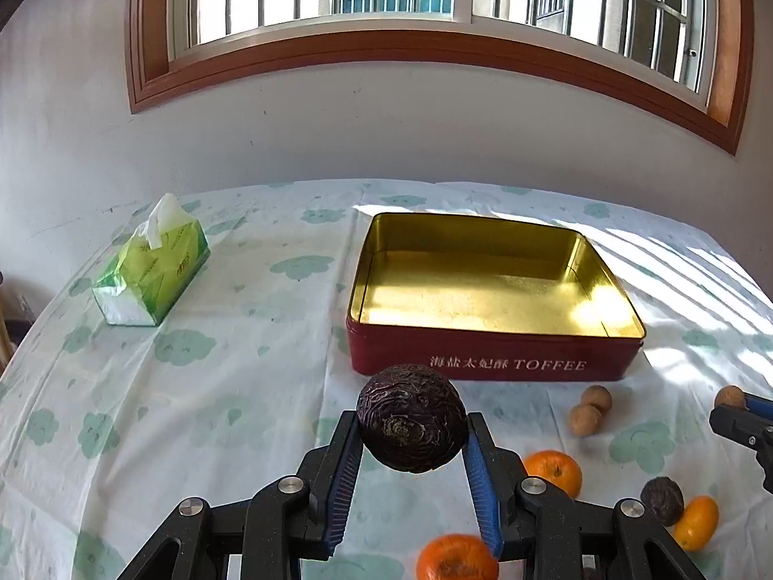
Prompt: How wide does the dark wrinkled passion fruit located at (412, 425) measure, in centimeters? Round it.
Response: 3 centimeters

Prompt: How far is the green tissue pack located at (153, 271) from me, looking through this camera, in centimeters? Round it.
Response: 27 centimeters

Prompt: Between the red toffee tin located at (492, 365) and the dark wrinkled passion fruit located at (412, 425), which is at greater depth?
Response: the red toffee tin

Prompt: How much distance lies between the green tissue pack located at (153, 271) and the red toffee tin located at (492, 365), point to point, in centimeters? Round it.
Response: 34 centimeters

